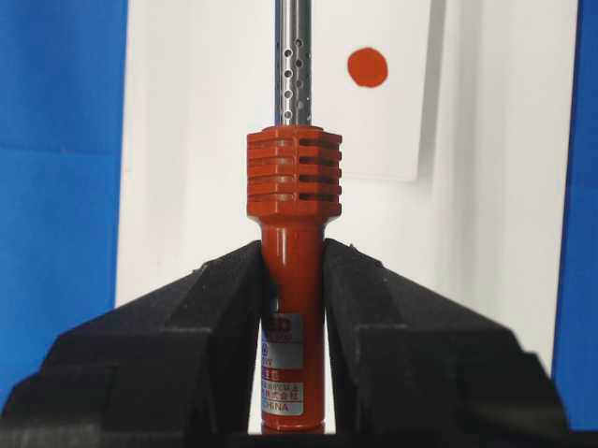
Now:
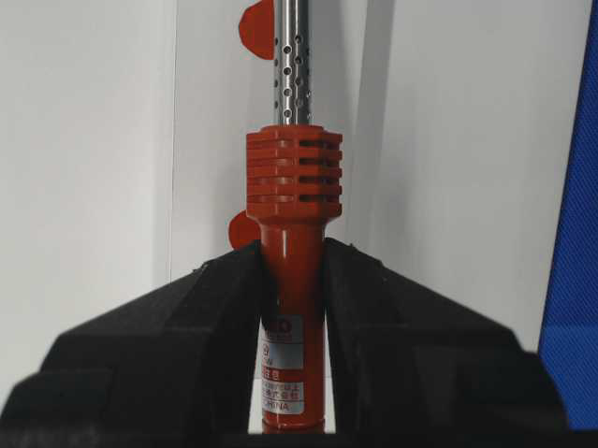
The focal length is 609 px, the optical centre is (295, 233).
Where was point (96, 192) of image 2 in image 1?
[260, 48]
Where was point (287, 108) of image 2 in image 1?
moved
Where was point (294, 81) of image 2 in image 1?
moved
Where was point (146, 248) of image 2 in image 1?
hidden
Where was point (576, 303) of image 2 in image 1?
out of view
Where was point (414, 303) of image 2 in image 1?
on the gripper
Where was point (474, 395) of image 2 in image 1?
on the gripper
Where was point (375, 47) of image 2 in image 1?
out of view
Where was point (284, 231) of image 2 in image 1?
moved
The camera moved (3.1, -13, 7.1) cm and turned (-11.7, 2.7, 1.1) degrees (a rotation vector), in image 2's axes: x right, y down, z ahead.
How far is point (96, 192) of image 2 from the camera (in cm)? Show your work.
Same point in image 1: (260, 48)
Lens distortion: small
With the camera's turn undone = (260, 48) rotated by (11.7, -2.7, -1.1) degrees = (221, -99)
Disparity in y = -99 − 192 = -291 px
Pixels from centre = -99 − 233 = -332 px
Depth = (focal length × move down − pixels from centre × move ahead) ÷ disparity = (609 × (-13) − (-332) × 7.1) ÷ (-291) = (-7917 − (-2357.2)) ÷ (-291) = -5559.8 ÷ (-291) = 19.1 cm
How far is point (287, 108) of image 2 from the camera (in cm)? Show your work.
Same point in image 1: it moved, so can't triangulate
Estimated depth ≈ 15.4 cm
